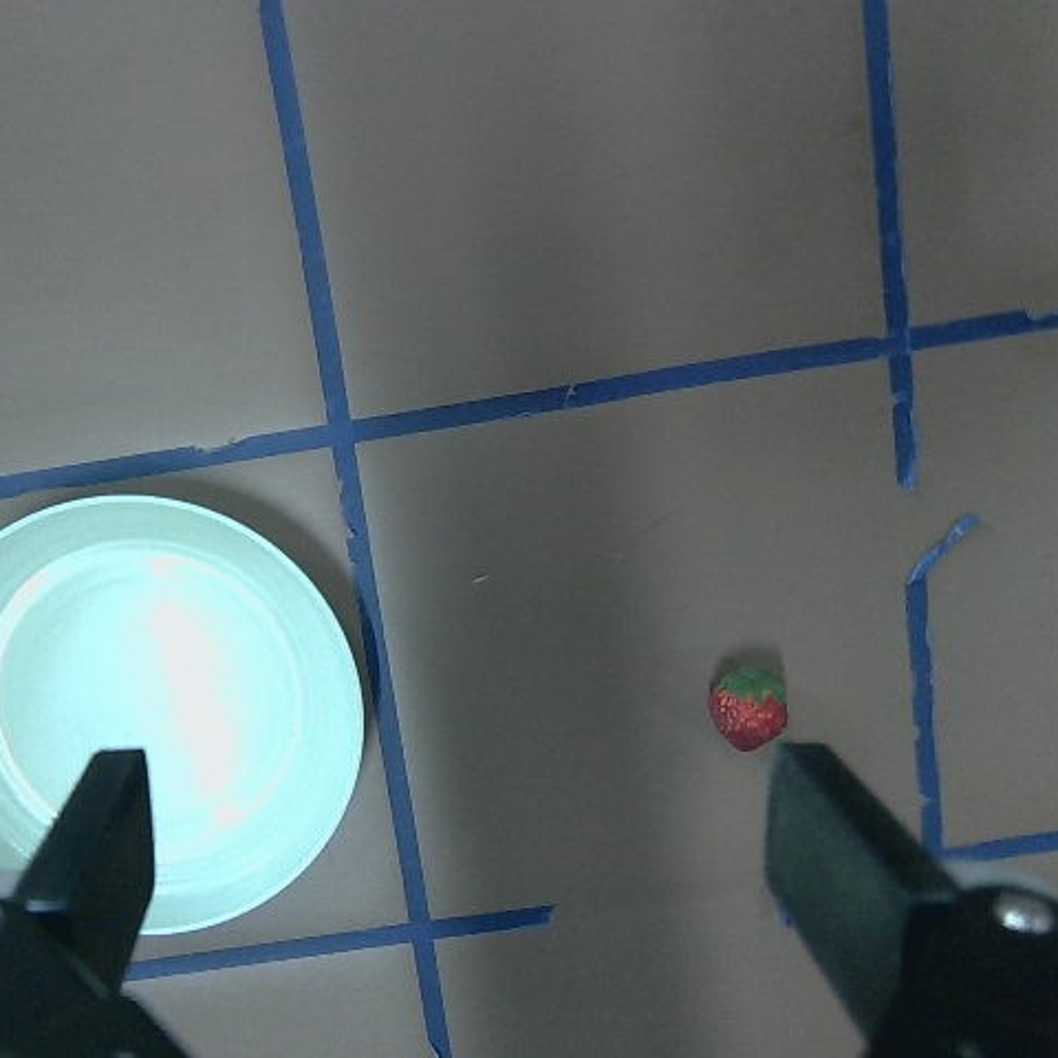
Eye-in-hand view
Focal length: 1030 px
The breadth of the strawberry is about 32 millimeters.
